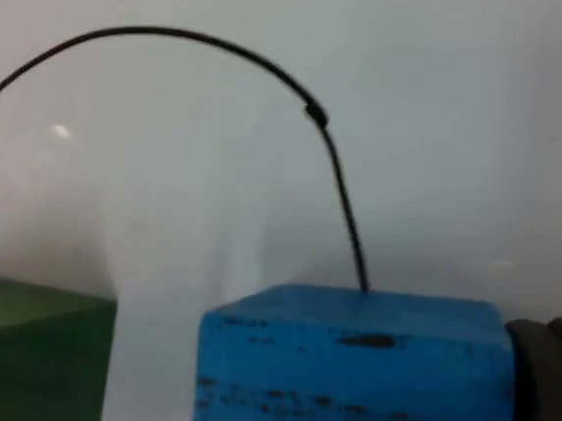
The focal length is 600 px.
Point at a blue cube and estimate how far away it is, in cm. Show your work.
Pixel: (354, 358)
Opposite edges: (197, 352), (513, 352)
Span in the image = 513 - 197 = 316 px
True span ~ 5.6 cm
Depth = focal length * true span / span in the image = 600 * 5.6 / 316 = 10.6 cm
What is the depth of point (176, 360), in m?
0.167
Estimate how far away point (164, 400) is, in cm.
16.7
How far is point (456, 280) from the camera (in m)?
0.151
